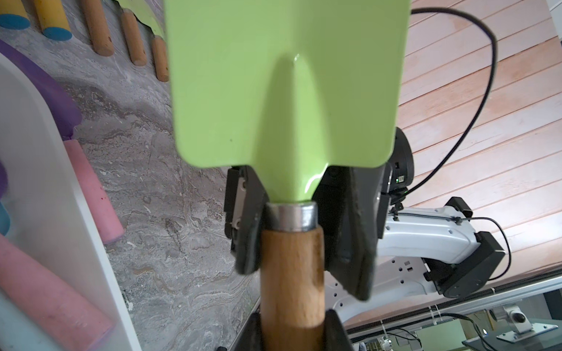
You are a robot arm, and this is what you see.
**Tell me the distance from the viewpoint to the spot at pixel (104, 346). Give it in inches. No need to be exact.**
7in.

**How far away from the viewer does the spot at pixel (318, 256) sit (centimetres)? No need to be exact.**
8cm.

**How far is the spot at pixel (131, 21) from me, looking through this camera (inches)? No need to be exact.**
17in.

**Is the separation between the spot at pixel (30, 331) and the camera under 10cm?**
No.

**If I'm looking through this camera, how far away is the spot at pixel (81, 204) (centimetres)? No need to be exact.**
19cm.

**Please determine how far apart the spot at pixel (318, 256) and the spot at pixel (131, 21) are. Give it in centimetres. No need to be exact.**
50cm.

